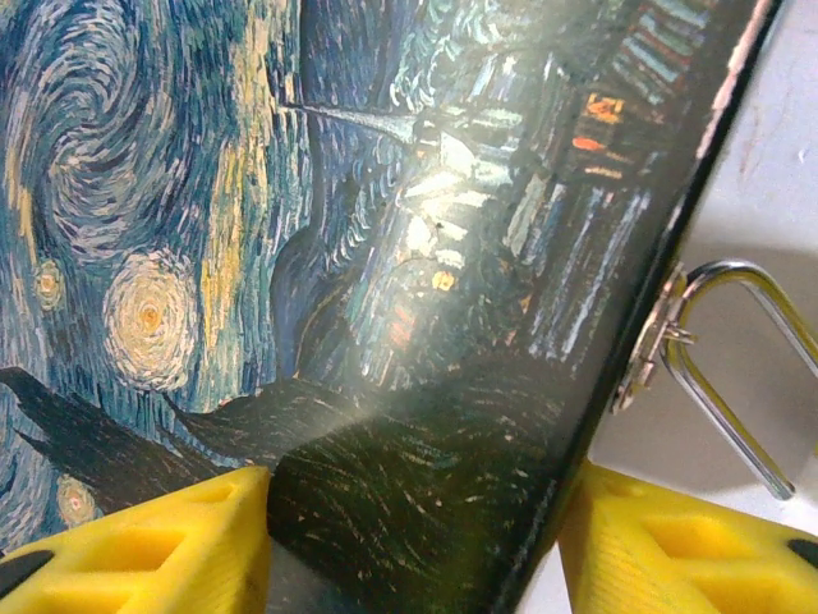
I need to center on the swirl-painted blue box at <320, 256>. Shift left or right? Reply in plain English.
From what I can see, left.

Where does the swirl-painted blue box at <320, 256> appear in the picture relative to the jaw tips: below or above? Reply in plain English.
In the picture, the swirl-painted blue box at <320, 256> is above the jaw tips.

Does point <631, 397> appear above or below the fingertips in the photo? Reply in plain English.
In the photo, point <631, 397> is above the fingertips.

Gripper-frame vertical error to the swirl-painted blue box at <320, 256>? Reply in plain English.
43 millimetres up relative to the gripper axis.

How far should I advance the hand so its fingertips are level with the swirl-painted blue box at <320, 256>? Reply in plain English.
11 millimetres in the pointing direction.

